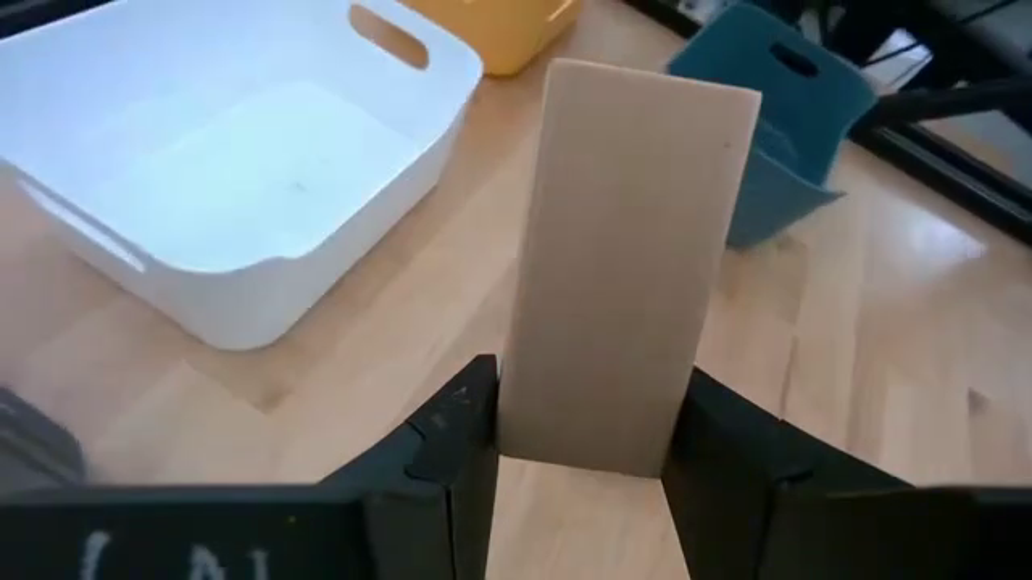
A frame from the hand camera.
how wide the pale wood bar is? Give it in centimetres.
3.0 cm.

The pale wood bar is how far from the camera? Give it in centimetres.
8.1 cm.

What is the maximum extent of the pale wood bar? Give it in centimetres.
6.4 cm.

